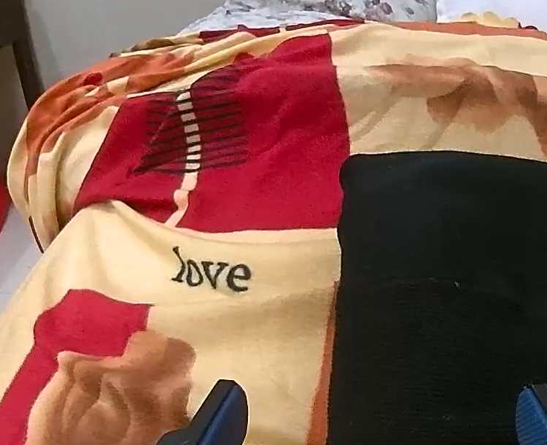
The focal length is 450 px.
is the blanket at pixel (255, 329) closer than 17 cm to the camera
[A] No
[B] Yes
[A]
Could you work out the distance between the spot at pixel (92, 76) and the blanket at pixel (255, 329)?
[A] 49.4 cm
[B] 108.3 cm
[C] 519.9 cm
[D] 237.3 cm
[A]
Tell me the distance between the camera and the spot at pixel (455, 30).
[A] 43.7 cm
[B] 22.4 cm
[A]
Does the camera see the spot at pixel (92, 76) at a greater distance than the spot at pixel (284, 430)?
[A] Yes
[B] No
[A]
Tell me the distance from the viewpoint to the spot at pixel (84, 163).
[A] 176.2 cm
[B] 46.0 cm
[C] 90.0 cm
[B]
Let me know the depth of the spot at pixel (216, 419).
[A] 9.7 cm
[B] 89.9 cm
[C] 20.3 cm
[D] 42.8 cm
[A]
